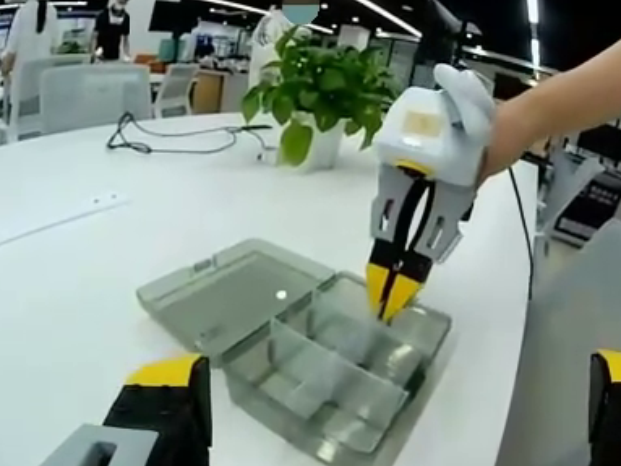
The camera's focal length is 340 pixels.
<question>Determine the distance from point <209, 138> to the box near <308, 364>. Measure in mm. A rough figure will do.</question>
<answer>808 millimeters</answer>
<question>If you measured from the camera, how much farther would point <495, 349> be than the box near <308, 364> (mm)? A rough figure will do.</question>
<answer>52 millimeters</answer>
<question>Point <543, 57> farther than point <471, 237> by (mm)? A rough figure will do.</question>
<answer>3480 millimeters</answer>
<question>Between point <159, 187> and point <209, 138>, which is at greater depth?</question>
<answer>point <209, 138></answer>
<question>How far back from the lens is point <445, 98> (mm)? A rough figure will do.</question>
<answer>193 millimeters</answer>
